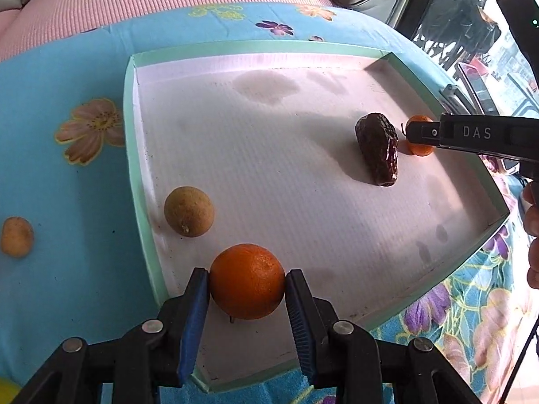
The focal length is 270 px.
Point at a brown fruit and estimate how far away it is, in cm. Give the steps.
Location: (189, 210)
Edge pixels: (164, 208), (214, 215)
Apparent span = sqrt((214 - 164)^2 + (215 - 208)^2) = 50 px
Physical span: about 2.6 cm
Distance from the camera = focal length * physical span / apparent span = 270 * 2.6 / 50 = 14.0 cm
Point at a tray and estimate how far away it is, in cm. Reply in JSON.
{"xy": [248, 123], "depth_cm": 19.6}
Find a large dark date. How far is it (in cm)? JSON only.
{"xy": [376, 135], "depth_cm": 17.4}
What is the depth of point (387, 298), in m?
0.147
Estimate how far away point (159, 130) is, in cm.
18.2
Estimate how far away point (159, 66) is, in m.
0.195
